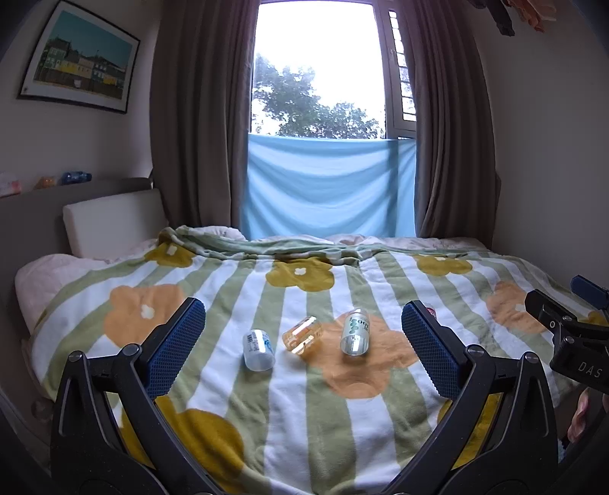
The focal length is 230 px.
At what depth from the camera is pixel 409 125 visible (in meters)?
1.269

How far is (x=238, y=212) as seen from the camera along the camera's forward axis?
1.293 metres

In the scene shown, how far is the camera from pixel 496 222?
1108 mm

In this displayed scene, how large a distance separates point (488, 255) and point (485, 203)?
452mm

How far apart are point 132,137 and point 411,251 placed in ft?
5.167

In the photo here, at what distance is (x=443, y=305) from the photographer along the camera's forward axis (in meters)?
0.595

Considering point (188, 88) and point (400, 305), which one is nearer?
point (400, 305)

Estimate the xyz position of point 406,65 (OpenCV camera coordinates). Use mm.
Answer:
(626, -1024, 1057)

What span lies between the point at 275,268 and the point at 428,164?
3.298 ft

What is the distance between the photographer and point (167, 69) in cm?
96.9

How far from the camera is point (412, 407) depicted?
0.940 feet

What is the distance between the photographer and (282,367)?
422 mm

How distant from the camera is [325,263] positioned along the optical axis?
0.897 metres

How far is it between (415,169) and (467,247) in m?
0.568

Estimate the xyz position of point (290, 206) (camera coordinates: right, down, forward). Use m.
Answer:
(-0.081, -0.158, 1.391)

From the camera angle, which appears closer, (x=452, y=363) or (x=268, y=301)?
(x=452, y=363)

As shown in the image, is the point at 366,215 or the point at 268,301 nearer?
the point at 268,301

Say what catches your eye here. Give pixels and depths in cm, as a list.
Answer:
- amber cup [303, 335]: 49.4 cm
- blue cloth [327, 186]: 136.2 cm
- green-printed cup [355, 332]: 45.5 cm
- white-and-blue printed cup [259, 349]: 40.7 cm
- striped flower blanket [305, 411]: 31.0 cm
